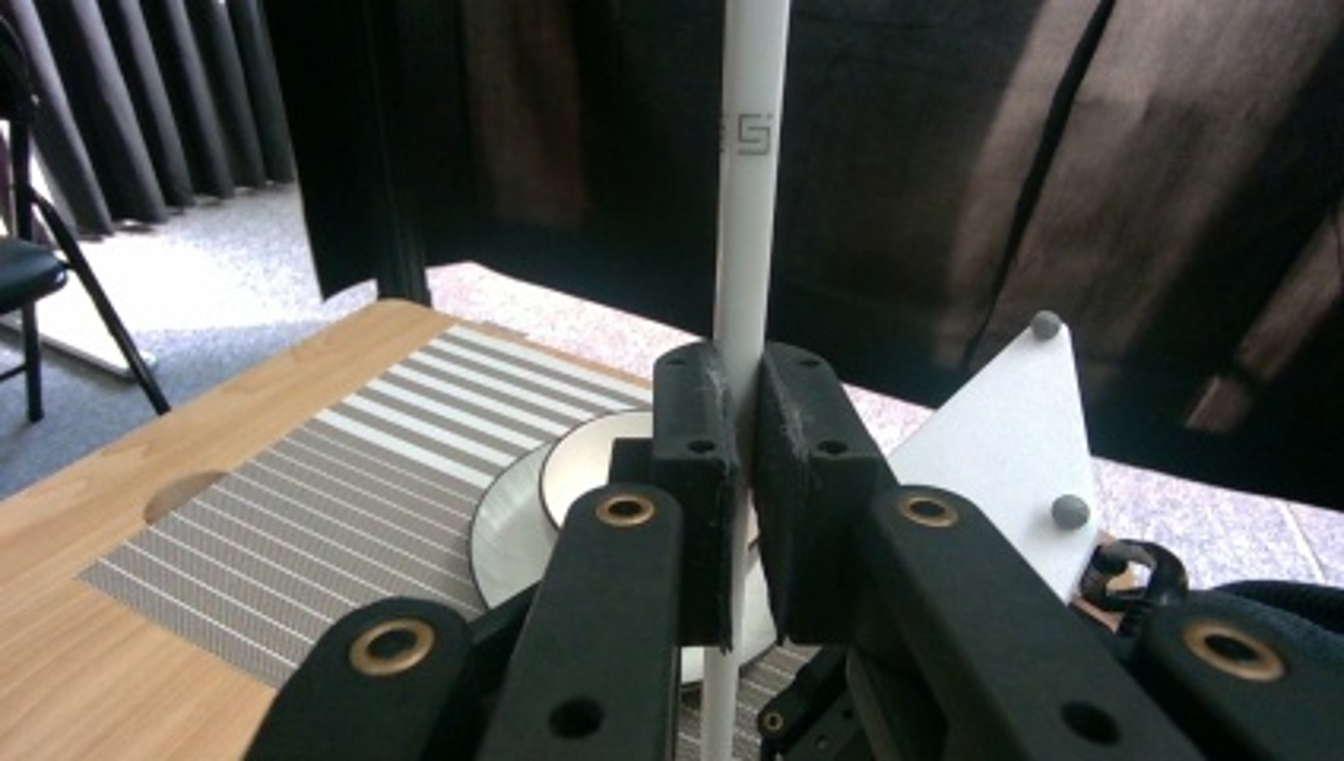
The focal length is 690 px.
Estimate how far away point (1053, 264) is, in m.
1.129
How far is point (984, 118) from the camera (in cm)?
105.9
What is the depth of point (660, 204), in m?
1.344
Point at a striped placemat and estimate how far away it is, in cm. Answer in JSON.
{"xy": [328, 531], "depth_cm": 38.1}
